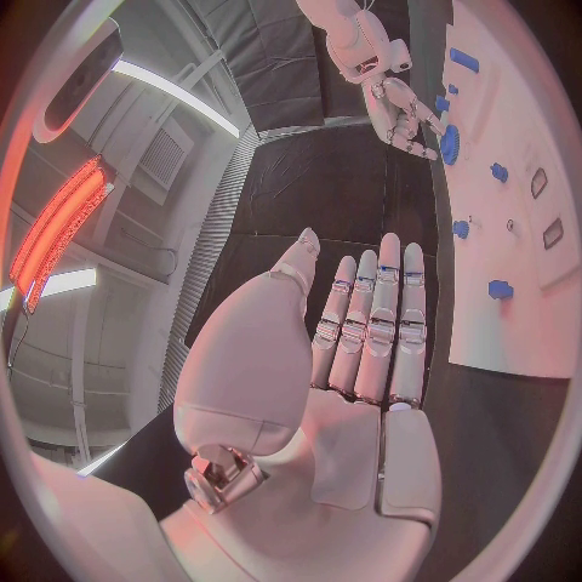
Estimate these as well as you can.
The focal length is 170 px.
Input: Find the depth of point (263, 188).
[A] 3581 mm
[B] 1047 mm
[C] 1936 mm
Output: B
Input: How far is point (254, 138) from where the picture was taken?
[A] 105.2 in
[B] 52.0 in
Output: B
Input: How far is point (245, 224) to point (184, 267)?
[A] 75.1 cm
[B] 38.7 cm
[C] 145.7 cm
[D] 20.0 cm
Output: A
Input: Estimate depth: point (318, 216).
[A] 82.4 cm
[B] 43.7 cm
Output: A
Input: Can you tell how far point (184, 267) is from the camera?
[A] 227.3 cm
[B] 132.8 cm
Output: B
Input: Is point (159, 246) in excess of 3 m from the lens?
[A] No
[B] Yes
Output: A
